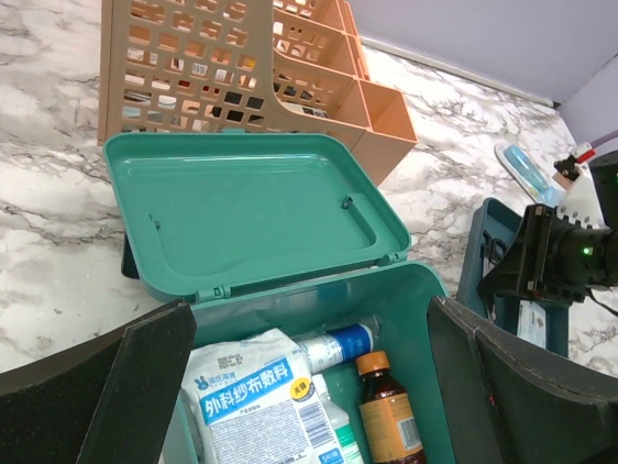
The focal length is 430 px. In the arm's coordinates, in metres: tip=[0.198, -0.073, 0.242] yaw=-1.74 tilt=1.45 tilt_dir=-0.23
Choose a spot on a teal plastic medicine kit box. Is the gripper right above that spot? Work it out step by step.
Teal plastic medicine kit box: pixel (250, 213)
Going straight down, the gripper lands at: (212, 402)
Offset right in the image: about 0.009 m
Offset up in the image: about 0.148 m
Image right, in the arm's axes = (cos(yaw), sin(yaw)) = (cos(-1.74), sin(-1.74)) = (-0.168, -0.986)
Image up, in the arm's axes = (-sin(yaw), cos(yaw)) = (0.986, -0.168)
Move = offset right * image right + offset up * image up = 0.009 * (-0.168, -0.986) + 0.148 * (0.986, -0.168) = (0.144, -0.034) m
Goal = tip + move = (0.198, -0.073) + (0.144, -0.034) = (0.342, -0.107) m
Distance to move = sqrt(0.144^2 + (-0.034)^2) = 0.148 m
Lined up (within 0.02 m)? 0.148 >= 0.02, so no
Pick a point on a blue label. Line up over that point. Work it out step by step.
Blue label: pixel (246, 389)
Going straight down, the gripper lands at: (212, 402)
Offset right in the image: about 0.022 m
Offset up in the image: about 0.012 m
Image right, in the arm's axes = (cos(yaw), sin(yaw)) = (cos(-1.74), sin(-1.74)) = (-0.168, -0.986)
Image up, in the arm's axes = (-sin(yaw), cos(yaw)) = (0.986, -0.168)
Move = offset right * image right + offset up * image up = 0.022 * (-0.168, -0.986) + 0.012 * (0.986, -0.168) = (0.008, -0.024) m
Goal = tip + move = (0.198, -0.073) + (0.008, -0.024) = (0.206, -0.097) m
Distance to move = sqrt(0.008^2 + (-0.024)^2) = 0.025 m
Already lined up (within 0.02 m)? 0.025 >= 0.02, so no
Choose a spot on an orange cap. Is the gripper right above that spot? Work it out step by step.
Orange cap: pixel (373, 363)
Going straight down, the gripper lands at: (212, 402)
Offset right in the image: about 0.145 m
Offset up in the image: about 0.056 m
Image right, in the arm's axes = (cos(yaw), sin(yaw)) = (cos(-1.74), sin(-1.74)) = (-0.168, -0.986)
Image up, in the arm's axes = (-sin(yaw), cos(yaw)) = (0.986, -0.168)
Move = offset right * image right + offset up * image up = 0.145 * (-0.168, -0.986) + 0.056 * (0.986, -0.168) = (0.031, -0.152) m
Goal = tip + move = (0.198, -0.073) + (0.031, -0.152) = (0.229, -0.225) m
Distance to move = sqrt(0.031^2 + (-0.152)^2) = 0.155 m
Lined up (within 0.02 m)? 0.155 >= 0.02, so no
